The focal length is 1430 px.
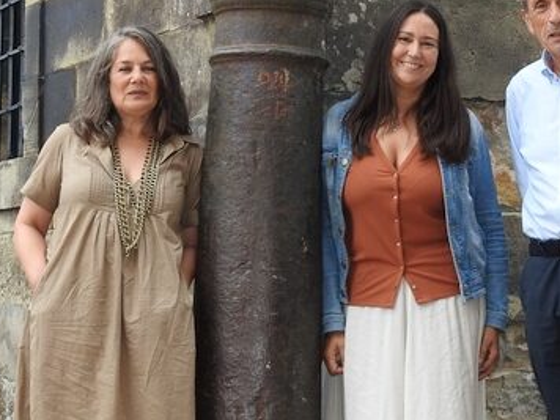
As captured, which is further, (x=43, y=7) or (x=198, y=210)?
(x=43, y=7)

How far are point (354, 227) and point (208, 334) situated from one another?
508mm

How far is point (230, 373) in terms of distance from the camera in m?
3.74

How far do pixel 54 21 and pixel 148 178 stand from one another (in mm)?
2548

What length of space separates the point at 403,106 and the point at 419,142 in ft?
0.37

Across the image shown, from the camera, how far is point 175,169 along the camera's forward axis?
3863 mm

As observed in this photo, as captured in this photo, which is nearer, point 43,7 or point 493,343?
point 493,343

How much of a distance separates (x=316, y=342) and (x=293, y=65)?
0.73 metres

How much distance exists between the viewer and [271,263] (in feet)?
12.2

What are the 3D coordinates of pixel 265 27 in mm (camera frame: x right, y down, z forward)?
(-40, -482, 3755)

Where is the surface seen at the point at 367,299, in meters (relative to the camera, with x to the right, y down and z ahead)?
(0.22, 0.22, 3.56)

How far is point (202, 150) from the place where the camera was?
3939mm

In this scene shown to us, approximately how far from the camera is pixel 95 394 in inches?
145

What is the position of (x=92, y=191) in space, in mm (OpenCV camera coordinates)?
(-492, -50, 3749)

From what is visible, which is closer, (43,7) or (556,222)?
(556,222)

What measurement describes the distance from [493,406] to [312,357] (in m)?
0.75

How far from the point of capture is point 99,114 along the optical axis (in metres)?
3.82

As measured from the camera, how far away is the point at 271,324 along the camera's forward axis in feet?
12.2

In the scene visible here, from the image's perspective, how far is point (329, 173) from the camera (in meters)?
3.73

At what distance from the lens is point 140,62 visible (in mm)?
3805

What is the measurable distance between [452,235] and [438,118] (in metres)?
0.30
